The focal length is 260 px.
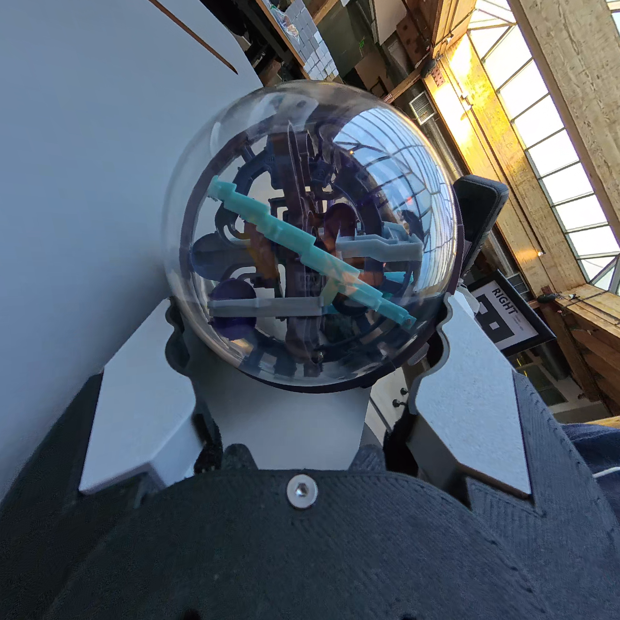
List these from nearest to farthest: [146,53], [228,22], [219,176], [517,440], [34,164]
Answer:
[517,440] → [219,176] → [34,164] → [146,53] → [228,22]

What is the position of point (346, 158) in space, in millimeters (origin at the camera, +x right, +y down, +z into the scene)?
(15, -62, 107)

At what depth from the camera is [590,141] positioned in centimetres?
306.7

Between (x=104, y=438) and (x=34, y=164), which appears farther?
(x=34, y=164)

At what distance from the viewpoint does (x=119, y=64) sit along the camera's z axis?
0.230m

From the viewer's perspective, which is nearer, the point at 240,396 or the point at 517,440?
the point at 517,440

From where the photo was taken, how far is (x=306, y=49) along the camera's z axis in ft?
8.240

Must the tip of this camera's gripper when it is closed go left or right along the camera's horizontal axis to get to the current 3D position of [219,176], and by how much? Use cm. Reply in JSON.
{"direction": "left", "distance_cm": 3.7}

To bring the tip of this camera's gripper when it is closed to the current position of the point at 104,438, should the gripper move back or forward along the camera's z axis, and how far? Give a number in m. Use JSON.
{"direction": "back", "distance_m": 0.089}

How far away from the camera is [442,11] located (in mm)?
4947

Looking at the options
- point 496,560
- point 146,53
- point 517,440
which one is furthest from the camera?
point 146,53

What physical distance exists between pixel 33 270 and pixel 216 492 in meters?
0.136

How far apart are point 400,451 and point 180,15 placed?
663mm

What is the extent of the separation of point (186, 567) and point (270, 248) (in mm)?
93

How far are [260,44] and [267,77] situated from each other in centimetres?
193.0

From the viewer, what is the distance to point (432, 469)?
0.064 m

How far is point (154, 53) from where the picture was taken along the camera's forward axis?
0.938 ft

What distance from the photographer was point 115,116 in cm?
19.8

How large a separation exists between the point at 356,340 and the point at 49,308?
136 millimetres

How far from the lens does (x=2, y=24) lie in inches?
6.15

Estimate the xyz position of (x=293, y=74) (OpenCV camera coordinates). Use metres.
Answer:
(-0.177, -2.453, 2.708)

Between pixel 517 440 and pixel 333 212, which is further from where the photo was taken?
pixel 333 212

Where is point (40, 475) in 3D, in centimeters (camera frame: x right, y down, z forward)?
(-5.9, 3.6, 5.7)

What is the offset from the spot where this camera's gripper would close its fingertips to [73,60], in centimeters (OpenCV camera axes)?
(-17.1, -16.6, 3.6)

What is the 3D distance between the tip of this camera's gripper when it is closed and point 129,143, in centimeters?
18.2

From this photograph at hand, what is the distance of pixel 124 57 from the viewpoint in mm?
240

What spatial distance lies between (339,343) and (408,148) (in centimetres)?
8.8
